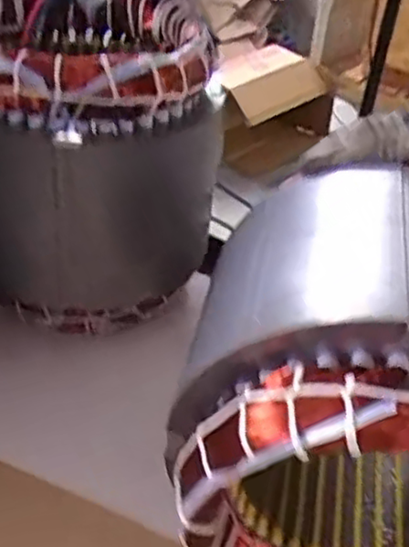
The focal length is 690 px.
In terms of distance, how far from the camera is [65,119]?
334 millimetres

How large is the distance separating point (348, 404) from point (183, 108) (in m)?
0.22

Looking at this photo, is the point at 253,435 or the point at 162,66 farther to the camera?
the point at 162,66

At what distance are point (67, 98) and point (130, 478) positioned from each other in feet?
0.60

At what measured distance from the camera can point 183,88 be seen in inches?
13.87

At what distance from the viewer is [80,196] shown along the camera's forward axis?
1.227ft

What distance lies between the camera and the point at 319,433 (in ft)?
0.65

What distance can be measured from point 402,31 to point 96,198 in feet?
8.16

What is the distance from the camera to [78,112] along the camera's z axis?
33.0 centimetres

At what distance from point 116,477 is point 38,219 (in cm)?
14.5

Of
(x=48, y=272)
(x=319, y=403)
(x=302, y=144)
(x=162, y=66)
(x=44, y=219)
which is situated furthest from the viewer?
(x=302, y=144)

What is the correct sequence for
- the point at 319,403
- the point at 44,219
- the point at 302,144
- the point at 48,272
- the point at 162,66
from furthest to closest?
the point at 302,144 → the point at 48,272 → the point at 44,219 → the point at 162,66 → the point at 319,403

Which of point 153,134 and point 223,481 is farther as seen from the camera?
point 153,134

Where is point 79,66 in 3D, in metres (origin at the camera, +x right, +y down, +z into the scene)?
(-0.056, -0.093, 0.322)

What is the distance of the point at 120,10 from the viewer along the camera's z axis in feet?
1.38

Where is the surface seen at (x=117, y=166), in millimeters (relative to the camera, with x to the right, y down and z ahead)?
(-45, -55, 366)

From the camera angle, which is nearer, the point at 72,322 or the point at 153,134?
the point at 153,134

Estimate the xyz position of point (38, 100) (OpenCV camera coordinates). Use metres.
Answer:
(-0.076, -0.079, 0.326)

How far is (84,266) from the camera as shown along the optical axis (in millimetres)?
429

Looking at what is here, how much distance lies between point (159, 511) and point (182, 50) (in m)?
0.23

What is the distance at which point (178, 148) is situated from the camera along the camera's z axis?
39.0cm

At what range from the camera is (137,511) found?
12.68 inches

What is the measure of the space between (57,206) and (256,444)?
0.690 ft
